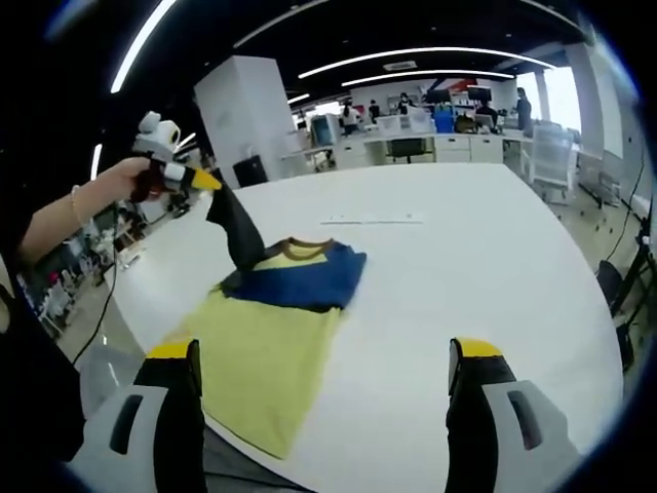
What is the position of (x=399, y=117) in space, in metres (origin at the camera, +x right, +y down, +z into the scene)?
(0.819, -1.406, 1.960)

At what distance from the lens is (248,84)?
91.52 inches

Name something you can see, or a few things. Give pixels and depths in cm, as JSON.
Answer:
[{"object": "white worktop", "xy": [461, 256], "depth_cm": 36.5}]

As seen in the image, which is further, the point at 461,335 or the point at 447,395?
the point at 461,335

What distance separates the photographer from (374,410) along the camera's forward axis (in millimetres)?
195

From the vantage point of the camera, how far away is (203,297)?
0.479 meters

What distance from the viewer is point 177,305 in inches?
18.68

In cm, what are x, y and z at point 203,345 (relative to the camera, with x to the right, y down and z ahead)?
(-22.9, 18.7, 33.8)

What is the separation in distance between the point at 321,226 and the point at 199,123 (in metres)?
3.689

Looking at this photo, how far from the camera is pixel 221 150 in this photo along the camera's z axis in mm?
2954

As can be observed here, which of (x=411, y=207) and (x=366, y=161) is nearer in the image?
(x=411, y=207)

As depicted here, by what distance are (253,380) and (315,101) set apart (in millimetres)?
7139

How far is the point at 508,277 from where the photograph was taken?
0.278 meters

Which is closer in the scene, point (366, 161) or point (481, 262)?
point (481, 262)

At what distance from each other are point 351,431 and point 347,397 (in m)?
0.047

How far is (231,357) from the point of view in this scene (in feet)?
1.005

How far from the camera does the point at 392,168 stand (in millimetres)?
962

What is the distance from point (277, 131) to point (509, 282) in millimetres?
3372
